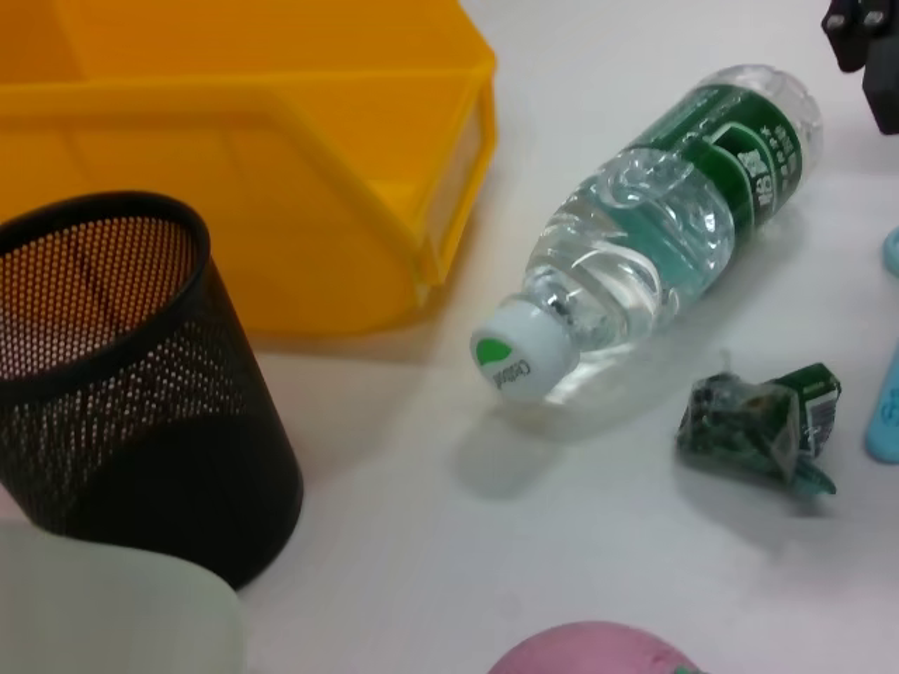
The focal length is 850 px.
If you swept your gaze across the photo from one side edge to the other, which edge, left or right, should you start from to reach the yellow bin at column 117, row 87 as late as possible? Right
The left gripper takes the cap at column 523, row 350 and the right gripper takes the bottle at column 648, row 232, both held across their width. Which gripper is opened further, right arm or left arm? Right arm
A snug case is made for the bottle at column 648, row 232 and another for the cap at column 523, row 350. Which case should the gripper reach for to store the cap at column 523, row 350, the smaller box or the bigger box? The smaller box
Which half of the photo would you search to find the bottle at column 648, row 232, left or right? Right
